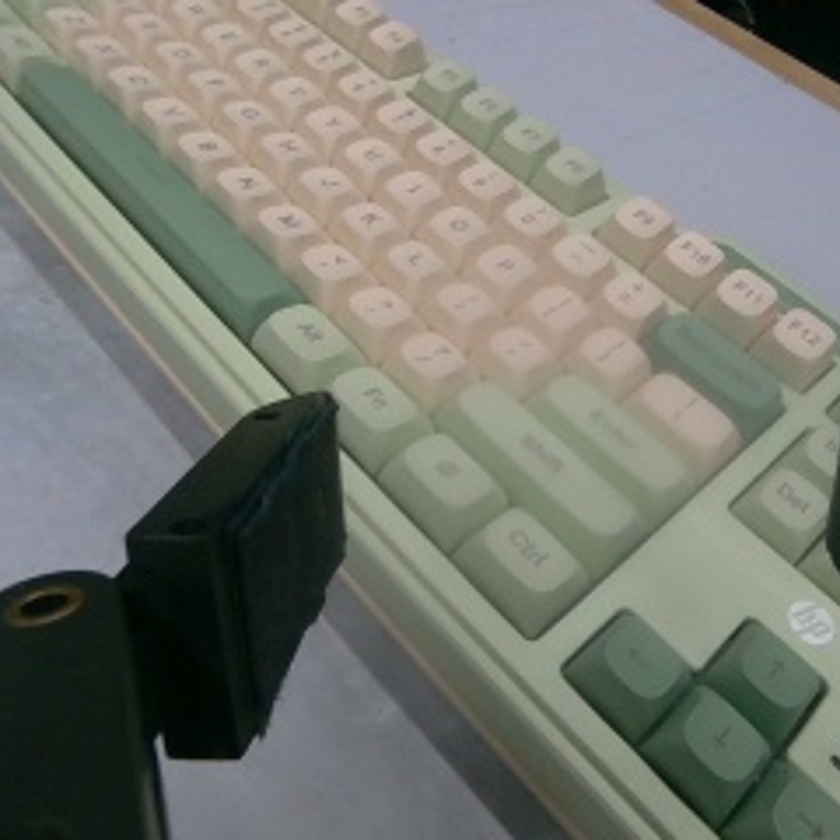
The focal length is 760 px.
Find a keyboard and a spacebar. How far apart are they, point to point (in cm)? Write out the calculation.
Keyboard: at (344, 232), depth ~ 19.9 cm
Spacebar: at (204, 250), depth ~ 18.2 cm
Offset across the image ~ 3.1 cm
Depth offset = 19.9 - 18.2 = 1.7 cm
Total distance = sqrt(offset across the image**2 + depth offset**2) = sqrt(3.1**2 + 1.7**2) = 3.5 cm
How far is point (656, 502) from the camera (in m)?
0.16
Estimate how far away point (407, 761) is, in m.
0.14
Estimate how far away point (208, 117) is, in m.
0.22
